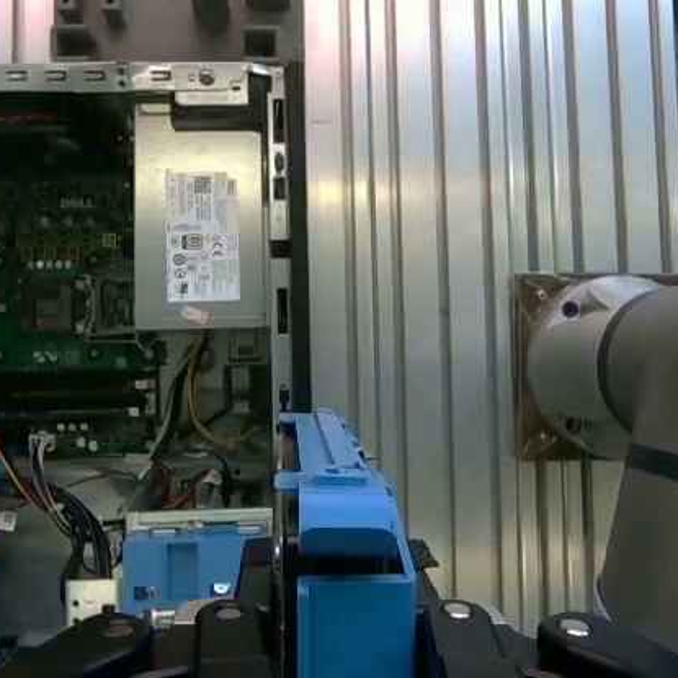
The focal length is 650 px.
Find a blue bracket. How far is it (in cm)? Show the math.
Position in the image: (355, 618)
Edges: (301, 563), (407, 551)
Size in pixels = sqrt((407 - 301)^2 + (563 - 551)^2) = 107 px
True size ≈ 2.0 cm
Distance from the camera = focal length * true size / size in pixels = 650 * 2.0 / 107 = 12.1 cm
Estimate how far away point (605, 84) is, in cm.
56.7
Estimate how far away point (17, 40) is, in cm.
54.5
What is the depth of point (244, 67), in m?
0.38
